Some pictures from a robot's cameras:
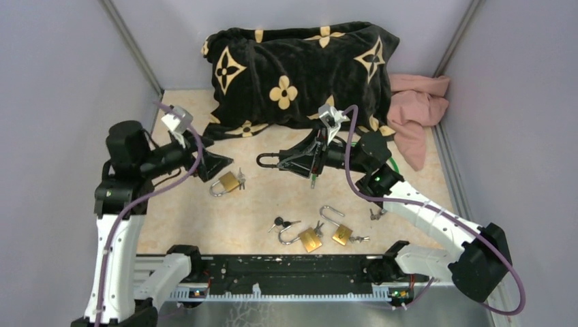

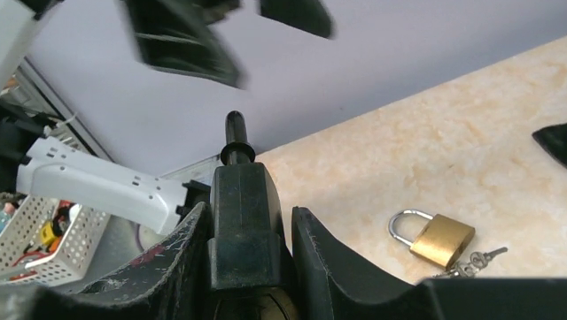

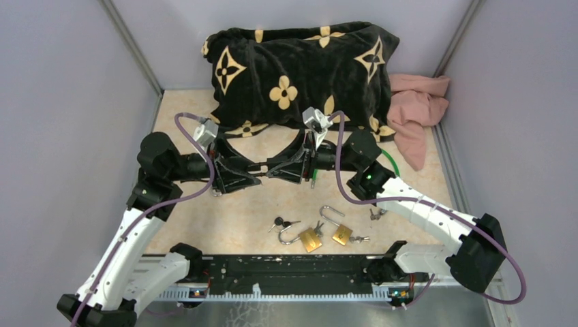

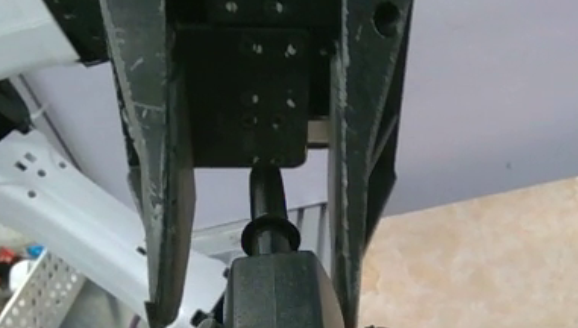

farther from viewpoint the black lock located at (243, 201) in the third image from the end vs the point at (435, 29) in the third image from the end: the point at (435, 29) in the third image from the end
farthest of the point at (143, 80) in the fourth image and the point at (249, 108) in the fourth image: the point at (249, 108) in the fourth image
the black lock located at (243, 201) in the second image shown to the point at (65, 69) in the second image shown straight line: 29 inches
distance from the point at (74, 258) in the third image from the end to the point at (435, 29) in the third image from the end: 31 inches
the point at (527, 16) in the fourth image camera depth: 26 inches
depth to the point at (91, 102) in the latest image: 30 inches
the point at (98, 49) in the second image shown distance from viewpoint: 27 inches
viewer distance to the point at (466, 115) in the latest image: 29 inches
